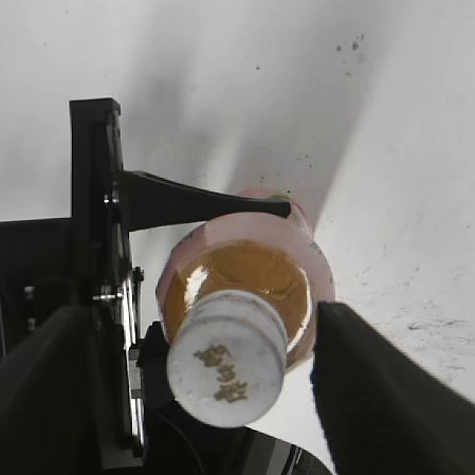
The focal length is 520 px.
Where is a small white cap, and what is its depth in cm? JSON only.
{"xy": [226, 362], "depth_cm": 13.1}
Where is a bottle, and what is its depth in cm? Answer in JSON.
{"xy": [231, 320], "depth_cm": 13.1}
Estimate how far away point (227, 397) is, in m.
0.133
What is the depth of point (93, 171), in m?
0.219
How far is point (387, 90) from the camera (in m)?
0.316
